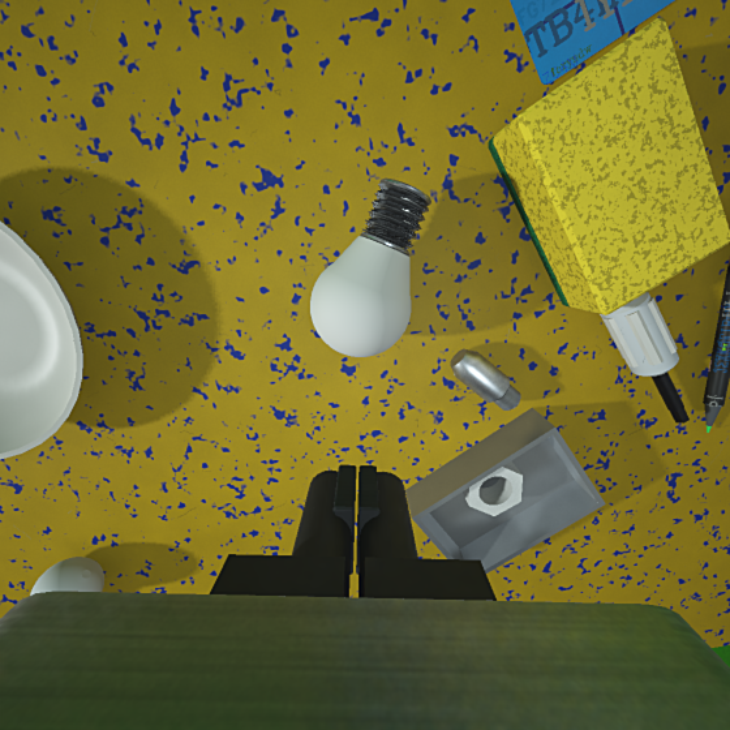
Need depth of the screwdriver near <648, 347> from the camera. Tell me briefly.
Around 18.6 cm.
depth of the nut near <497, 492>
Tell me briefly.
22.6 cm or so.
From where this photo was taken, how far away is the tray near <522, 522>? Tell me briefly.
About 23.3 cm.
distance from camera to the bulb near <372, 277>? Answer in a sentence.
The depth is 15.1 cm.
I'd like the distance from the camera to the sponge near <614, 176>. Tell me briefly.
Somewhere near 15.0 cm.
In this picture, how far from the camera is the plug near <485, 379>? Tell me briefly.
Estimated at 19.4 cm.
